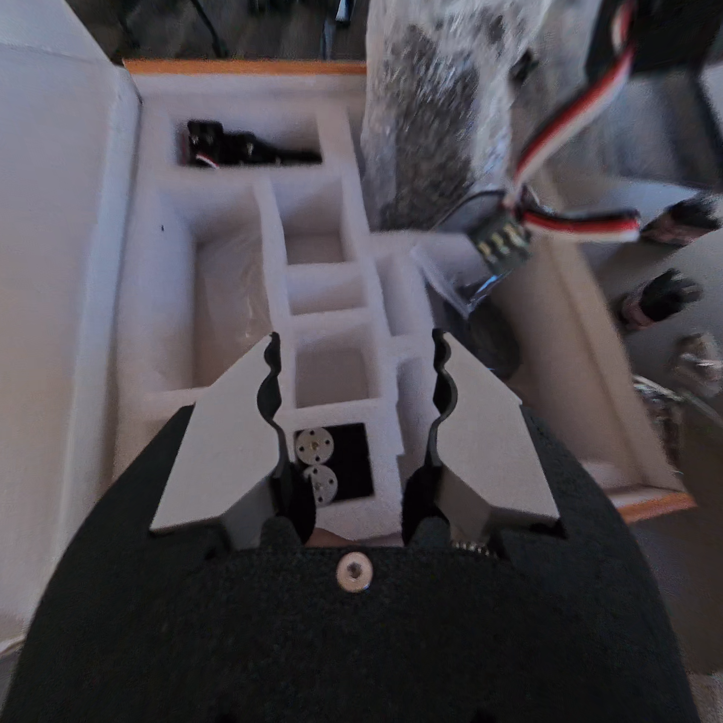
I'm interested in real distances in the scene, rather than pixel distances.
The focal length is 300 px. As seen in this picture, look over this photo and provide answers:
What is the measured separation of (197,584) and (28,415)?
6.04 inches

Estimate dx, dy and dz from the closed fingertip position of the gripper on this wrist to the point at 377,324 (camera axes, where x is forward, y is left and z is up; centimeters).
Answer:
(3.3, -1.0, 0.8)

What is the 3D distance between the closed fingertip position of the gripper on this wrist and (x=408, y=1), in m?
0.180

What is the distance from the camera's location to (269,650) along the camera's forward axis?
0.042 meters

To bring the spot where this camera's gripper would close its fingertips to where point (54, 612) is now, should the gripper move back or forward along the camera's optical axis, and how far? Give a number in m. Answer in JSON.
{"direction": "back", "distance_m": 0.105}

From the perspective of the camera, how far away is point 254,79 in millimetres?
225

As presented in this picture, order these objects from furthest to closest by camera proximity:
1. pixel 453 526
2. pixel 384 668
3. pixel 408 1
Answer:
pixel 408 1
pixel 453 526
pixel 384 668

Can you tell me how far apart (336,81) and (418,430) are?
10.48 inches

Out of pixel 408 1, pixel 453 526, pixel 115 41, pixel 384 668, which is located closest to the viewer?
pixel 384 668

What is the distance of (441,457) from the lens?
7.4 cm

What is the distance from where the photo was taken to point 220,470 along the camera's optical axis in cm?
7.1

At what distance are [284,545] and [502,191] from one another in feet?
0.774

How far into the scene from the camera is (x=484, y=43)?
0.572 ft

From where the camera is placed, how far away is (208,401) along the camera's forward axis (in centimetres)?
9.1

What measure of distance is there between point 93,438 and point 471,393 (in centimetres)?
17.3

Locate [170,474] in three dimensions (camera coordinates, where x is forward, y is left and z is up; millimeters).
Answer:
(69, 44, -26)

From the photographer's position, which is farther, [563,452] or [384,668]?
[563,452]

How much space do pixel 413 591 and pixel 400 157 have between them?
0.234m

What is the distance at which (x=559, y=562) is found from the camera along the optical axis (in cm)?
5.5

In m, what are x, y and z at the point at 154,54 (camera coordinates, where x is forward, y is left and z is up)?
(1.390, 0.950, 1.407)

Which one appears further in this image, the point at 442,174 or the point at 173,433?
the point at 442,174

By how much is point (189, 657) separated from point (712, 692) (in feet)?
1.153

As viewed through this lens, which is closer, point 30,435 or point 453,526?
point 453,526

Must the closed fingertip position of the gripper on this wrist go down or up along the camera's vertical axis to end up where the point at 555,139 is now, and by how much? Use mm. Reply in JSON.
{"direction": "up", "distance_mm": 33}

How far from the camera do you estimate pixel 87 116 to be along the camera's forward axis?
18.9 centimetres

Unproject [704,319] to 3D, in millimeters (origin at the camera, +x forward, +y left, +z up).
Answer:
(298, -337, 41)

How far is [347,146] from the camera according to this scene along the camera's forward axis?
22.8 centimetres
